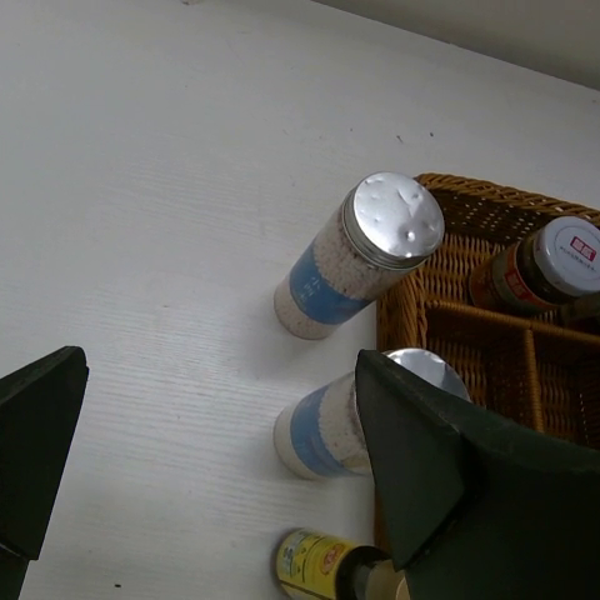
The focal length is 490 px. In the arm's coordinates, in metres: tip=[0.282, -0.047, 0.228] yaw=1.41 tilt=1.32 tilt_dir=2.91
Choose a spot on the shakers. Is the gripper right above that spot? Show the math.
Shakers: pixel (339, 415)
Spot straight below the gripper: (150, 453)
Error right in the picture ≈ 0.085 m
Error up in the picture ≈ 0.007 m
Picture right, in the arm's axes = (cos(yaw), sin(yaw)) = (cos(1.41), sin(1.41)) = (0.160, 0.987)
Picture up, in the arm's axes = (-sin(yaw), cos(yaw)) = (-0.987, 0.160)
Move = error right · picture right + error up · picture up = 0.085 · (0.160, 0.987) + 0.007 · (-0.987, 0.160) = (0.007, 0.085) m
Target = tip + move = (0.282, -0.047) + (0.007, 0.085) = (0.289, 0.038) m
Distance to move = √(0.007² + 0.085²) = 0.085 m
Lined up (within 0.02 m)? 0.085 ≥ 0.02, so no
